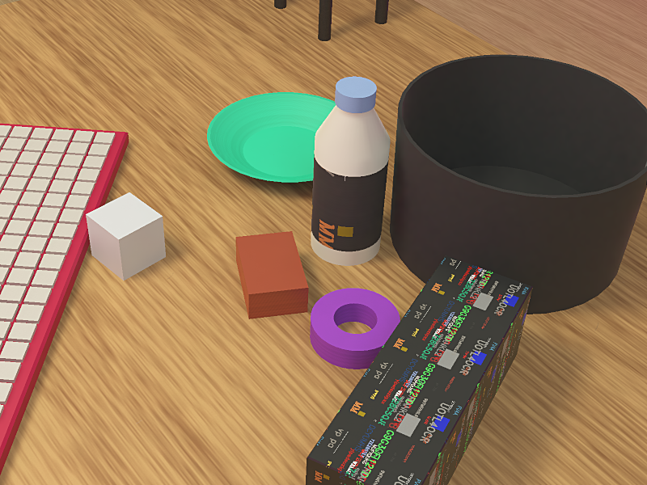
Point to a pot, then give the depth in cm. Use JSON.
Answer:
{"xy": [524, 151], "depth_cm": 89.0}

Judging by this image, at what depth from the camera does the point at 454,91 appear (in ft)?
2.77

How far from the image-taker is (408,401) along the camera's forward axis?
0.60 meters

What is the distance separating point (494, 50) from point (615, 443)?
0.54 m

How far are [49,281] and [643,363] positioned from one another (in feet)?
1.46

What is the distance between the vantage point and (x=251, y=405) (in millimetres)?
681

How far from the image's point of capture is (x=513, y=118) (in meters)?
0.87

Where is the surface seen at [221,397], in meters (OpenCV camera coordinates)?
(-0.071, 0.107, 0.685)

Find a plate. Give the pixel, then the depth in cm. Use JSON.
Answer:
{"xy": [270, 135], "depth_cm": 92.9}

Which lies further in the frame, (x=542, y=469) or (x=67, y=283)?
(x=67, y=283)

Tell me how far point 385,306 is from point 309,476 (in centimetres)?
19.0

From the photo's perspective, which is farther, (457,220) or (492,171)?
(492,171)

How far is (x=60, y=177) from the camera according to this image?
2.770 feet

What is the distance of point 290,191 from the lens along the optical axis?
0.87 meters

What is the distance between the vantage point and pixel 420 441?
22.65 inches

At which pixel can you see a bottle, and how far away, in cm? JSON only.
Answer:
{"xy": [349, 176], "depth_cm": 74.0}

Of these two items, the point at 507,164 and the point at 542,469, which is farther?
the point at 507,164

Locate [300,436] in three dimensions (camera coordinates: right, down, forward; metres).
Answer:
(-0.015, 0.129, 0.662)

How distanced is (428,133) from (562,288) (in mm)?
189

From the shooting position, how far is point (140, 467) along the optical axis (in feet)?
2.09
